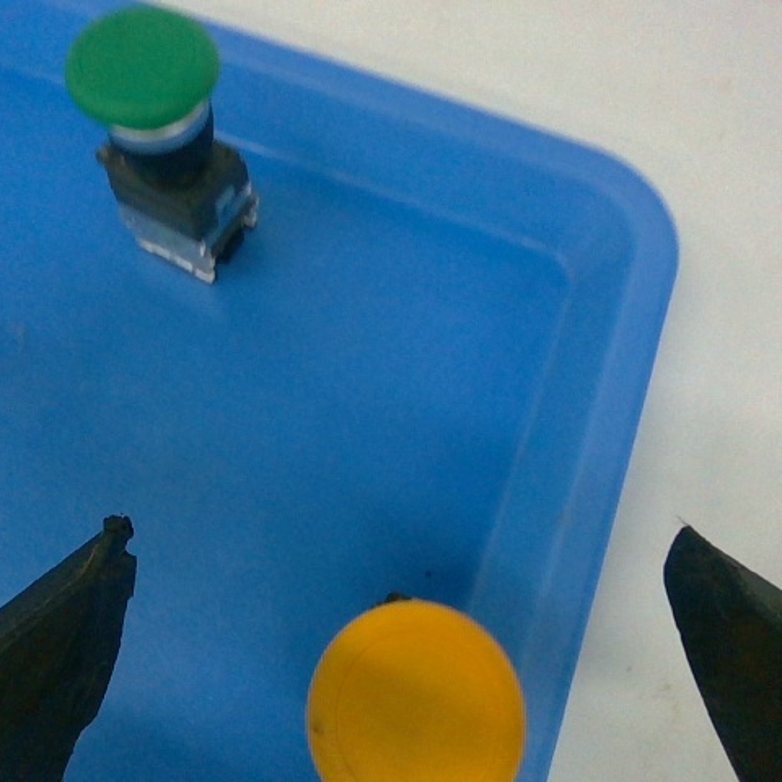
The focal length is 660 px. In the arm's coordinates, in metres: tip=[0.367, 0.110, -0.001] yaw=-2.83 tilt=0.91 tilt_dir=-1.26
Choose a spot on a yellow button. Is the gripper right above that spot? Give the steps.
Yellow button: pixel (412, 694)
Where the gripper would land: (391, 579)
Error right in the picture ≈ 0.004 m
Error up in the picture ≈ -0.020 m
Picture right, in the arm's axes = (cos(yaw), sin(yaw)) = (cos(-2.83), sin(-2.83)) = (-0.952, -0.307)
Picture up, in the arm's axes = (-sin(yaw), cos(yaw)) = (0.307, -0.952)
Move = error right × picture right + error up × picture up = 0.004 × (-0.952, -0.307) + (-0.020) × (0.307, -0.952) = (-0.010, 0.018) m
Goal = tip + move = (0.367, 0.110) + (-0.010, 0.018) = (0.357, 0.128) m
Length of the move = √((-0.010)² + 0.018²) = 0.021 m
Lined up (within 0.02 m)? 0.021 ≥ 0.02, so no
